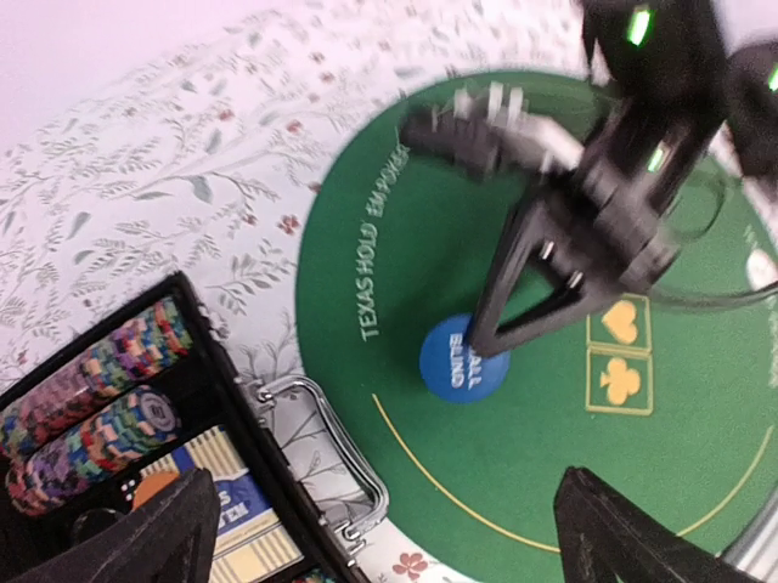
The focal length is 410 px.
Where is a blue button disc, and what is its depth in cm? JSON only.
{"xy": [463, 377], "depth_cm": 21.4}
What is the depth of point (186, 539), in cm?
7.8
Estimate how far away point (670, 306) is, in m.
0.277
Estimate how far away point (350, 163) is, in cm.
32.6
